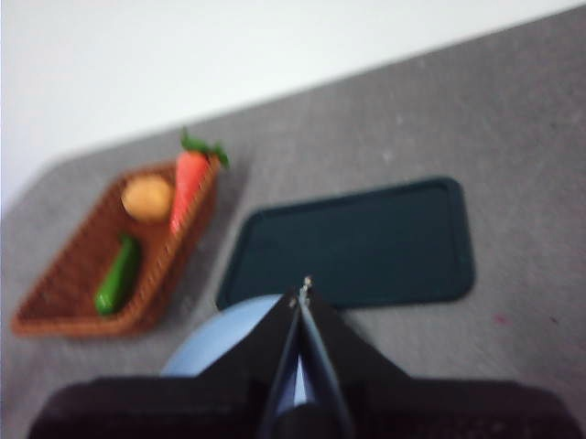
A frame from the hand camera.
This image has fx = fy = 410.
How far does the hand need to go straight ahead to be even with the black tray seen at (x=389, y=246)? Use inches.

About 10.7 inches

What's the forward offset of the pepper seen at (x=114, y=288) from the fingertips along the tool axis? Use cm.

About 31.3 centimetres

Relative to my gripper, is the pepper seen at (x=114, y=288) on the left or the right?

Left

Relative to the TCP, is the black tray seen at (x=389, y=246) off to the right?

Yes

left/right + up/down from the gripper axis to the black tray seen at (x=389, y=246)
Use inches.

3.7 inches to the right and 4.3 inches down

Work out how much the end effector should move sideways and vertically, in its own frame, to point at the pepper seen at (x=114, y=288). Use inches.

8.6 inches to the left and 7.2 inches down

